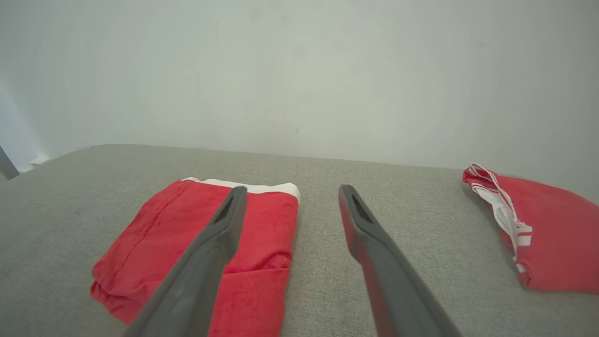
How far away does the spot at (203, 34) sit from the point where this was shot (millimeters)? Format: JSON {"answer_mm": 547}
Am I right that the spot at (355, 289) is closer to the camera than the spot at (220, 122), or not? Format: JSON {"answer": true}
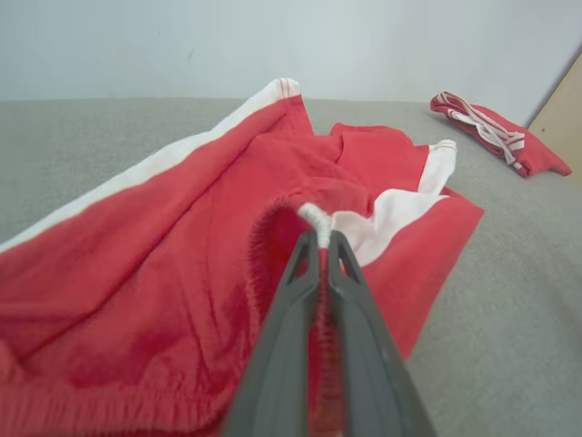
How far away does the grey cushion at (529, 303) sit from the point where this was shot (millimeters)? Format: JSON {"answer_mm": 200}
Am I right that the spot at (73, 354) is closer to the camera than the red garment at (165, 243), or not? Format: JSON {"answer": true}
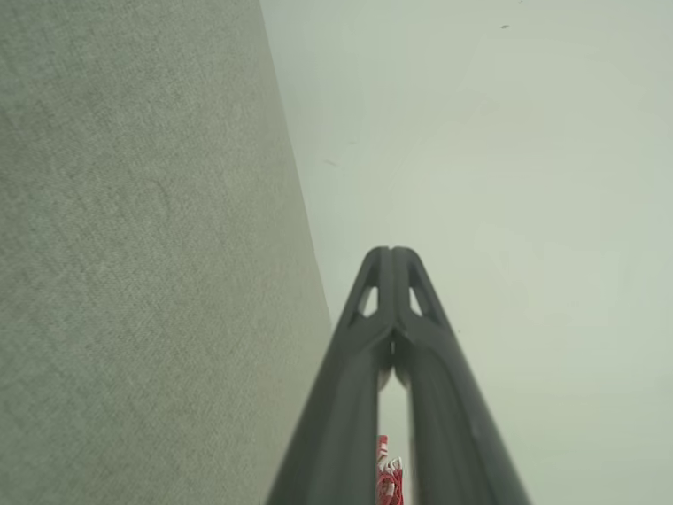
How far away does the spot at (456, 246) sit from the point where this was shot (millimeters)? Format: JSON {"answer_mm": 683}
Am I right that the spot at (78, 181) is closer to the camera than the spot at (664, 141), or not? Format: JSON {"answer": true}
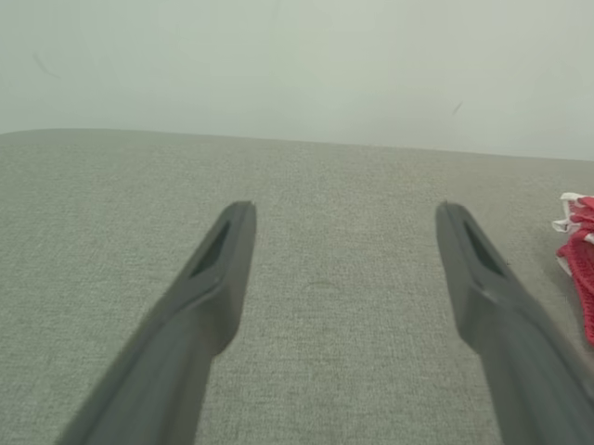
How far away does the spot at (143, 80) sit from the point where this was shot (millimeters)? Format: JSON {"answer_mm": 610}
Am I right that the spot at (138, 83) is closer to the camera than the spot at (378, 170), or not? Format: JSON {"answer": false}
